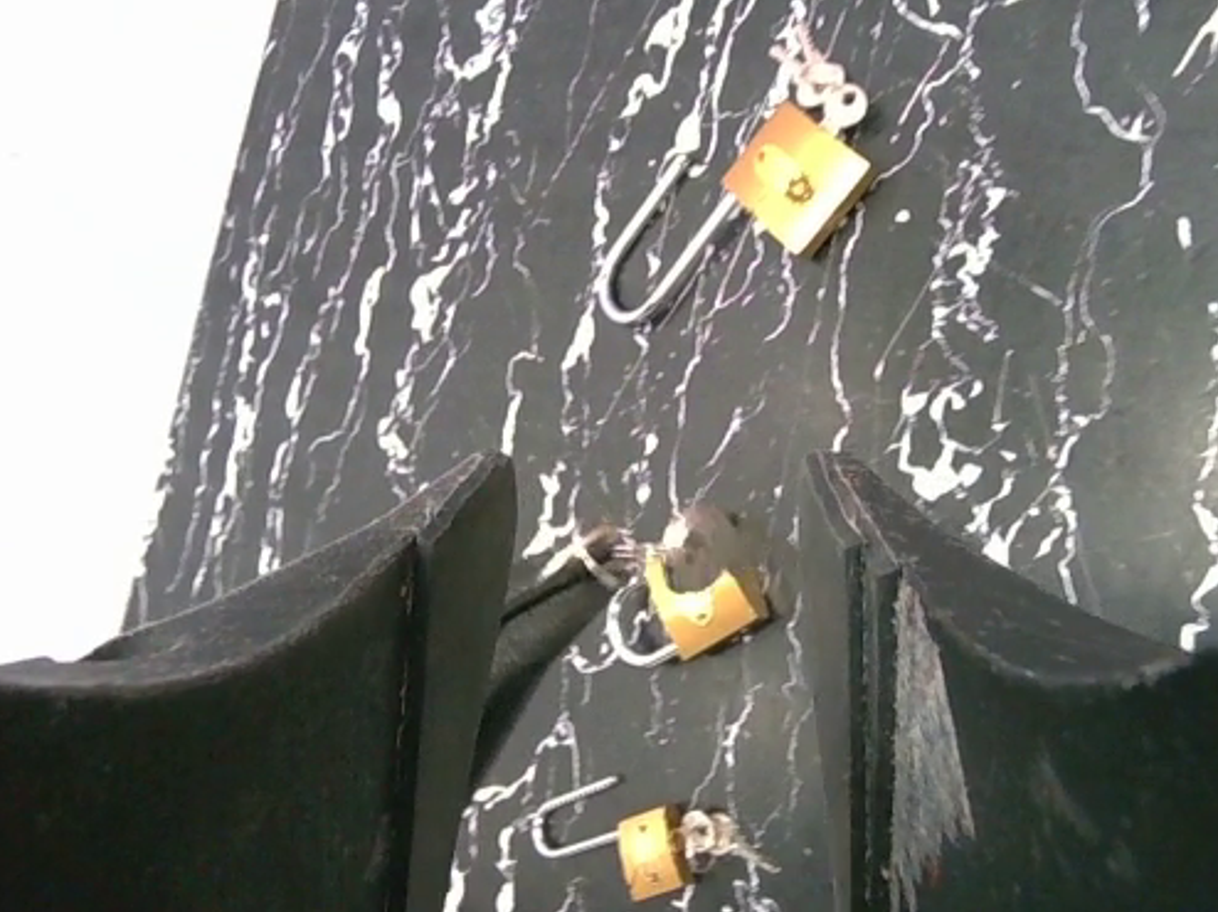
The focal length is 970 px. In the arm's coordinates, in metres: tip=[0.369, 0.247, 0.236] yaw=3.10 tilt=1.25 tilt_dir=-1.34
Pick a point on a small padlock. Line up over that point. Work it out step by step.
Small padlock: at (647, 836)
Where the gripper would land: (1079, 551)
Offset right in the image ≈ -0.174 m
Offset up in the image ≈ -0.102 m
Image right, in the arm's axes = (cos(yaw), sin(yaw)) = (cos(3.10), sin(3.10)) = (-0.999, 0.042)
Image up, in the arm's axes = (-sin(yaw), cos(yaw)) = (-0.042, -0.999)
Move = offset right * image right + offset up * image up = -0.174 * (-0.999, 0.042) + (-0.102) * (-0.042, -0.999) = (0.178, 0.095) m
Goal = tip + move = (0.369, 0.247) + (0.178, 0.095) = (0.547, 0.342) m
Distance to move = sqrt(0.178^2 + 0.095^2) = 0.202 m
Lined up already (within 0.02 m)? 0.202 >= 0.02, so no
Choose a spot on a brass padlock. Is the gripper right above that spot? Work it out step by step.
Brass padlock: at (795, 178)
Where the gripper would land: (1079, 551)
Offset right in the image ≈ -0.090 m
Offset up in the image ≈ 0.151 m
Image right, in the arm's axes = (cos(yaw), sin(yaw)) = (cos(3.10), sin(3.10)) = (-0.999, 0.042)
Image up, in the arm's axes = (-sin(yaw), cos(yaw)) = (-0.042, -0.999)
Move = offset right * image right + offset up * image up = -0.090 * (-0.999, 0.042) + 0.151 * (-0.042, -0.999) = (0.084, -0.155) m
Goal = tip + move = (0.369, 0.247) + (0.084, -0.155) = (0.453, 0.092) m
Distance to move = sqrt(0.084^2 + (-0.155)^2) = 0.176 m
Lined up (within 0.02 m)? 0.176 >= 0.02, so no
